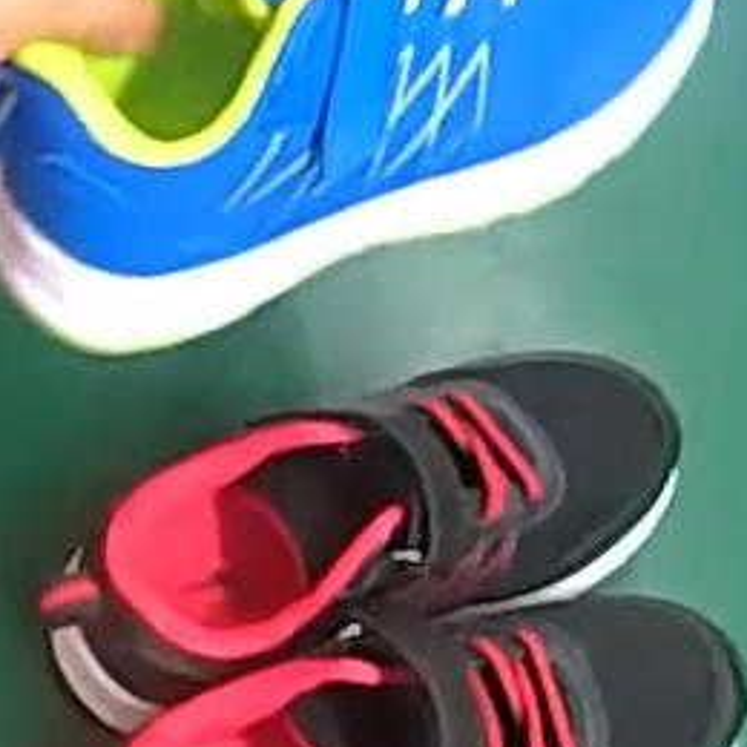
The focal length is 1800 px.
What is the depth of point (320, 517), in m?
0.49
